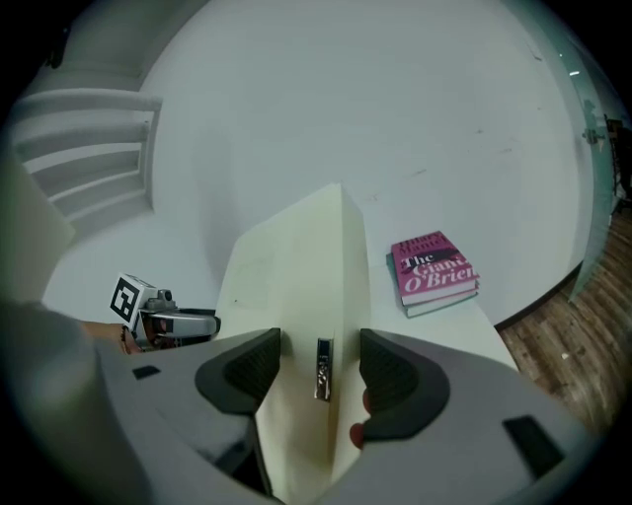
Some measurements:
> Is it the book at (434, 271) or the folder at (295, 271) that's closer to the camera?
The folder.
> Pick the nearer of pixel (263, 336) and pixel (320, 168).
Pixel (263, 336).
> How far is the small metal clip at (322, 369) from where the picture was taken (cm)?
Approximately 7.2cm.
> How much extra distance from the camera does pixel (365, 162) have compared with pixel (298, 339) (cm)?
Approximately 28.6cm.
> Along the viewing direction, how far away is pixel (287, 346) (cm)?
Approximately 9.6cm.
